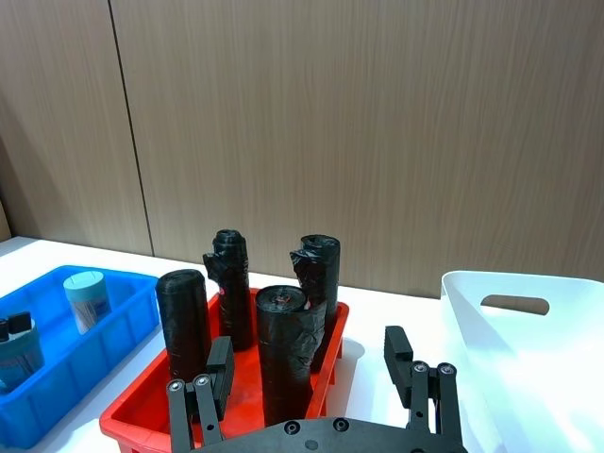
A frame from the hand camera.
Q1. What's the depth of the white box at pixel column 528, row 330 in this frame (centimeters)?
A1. 45.4 centimeters.

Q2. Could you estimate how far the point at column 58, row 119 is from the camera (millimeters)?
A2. 713 millimeters.

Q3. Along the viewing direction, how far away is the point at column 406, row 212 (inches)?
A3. 22.4 inches.

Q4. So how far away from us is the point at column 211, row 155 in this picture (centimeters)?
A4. 64.0 centimeters.

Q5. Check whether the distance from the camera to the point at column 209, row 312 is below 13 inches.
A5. No.

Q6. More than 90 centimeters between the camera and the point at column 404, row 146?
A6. No.

